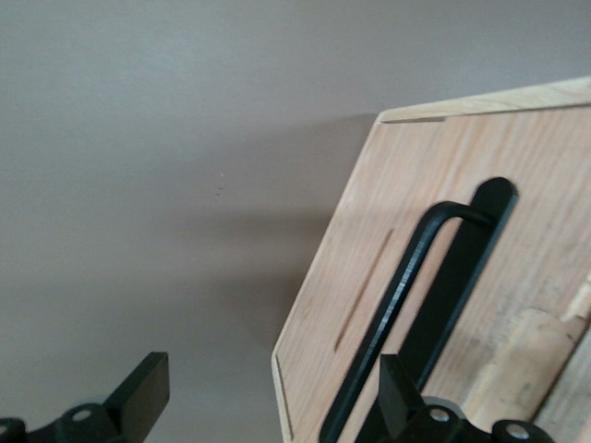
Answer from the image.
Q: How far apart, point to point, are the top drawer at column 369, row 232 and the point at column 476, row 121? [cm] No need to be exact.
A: 13 centimetres.
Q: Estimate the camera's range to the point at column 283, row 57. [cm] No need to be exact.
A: 38 centimetres.
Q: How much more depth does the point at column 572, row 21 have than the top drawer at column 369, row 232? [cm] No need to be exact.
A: 11 centimetres.
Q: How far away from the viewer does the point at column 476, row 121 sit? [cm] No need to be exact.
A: 23 centimetres.
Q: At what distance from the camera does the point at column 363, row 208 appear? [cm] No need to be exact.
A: 36 centimetres.
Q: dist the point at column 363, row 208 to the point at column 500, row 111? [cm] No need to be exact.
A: 16 centimetres.
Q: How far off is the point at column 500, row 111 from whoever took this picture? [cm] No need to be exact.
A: 21 centimetres.
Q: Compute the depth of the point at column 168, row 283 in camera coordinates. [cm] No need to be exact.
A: 42 centimetres.
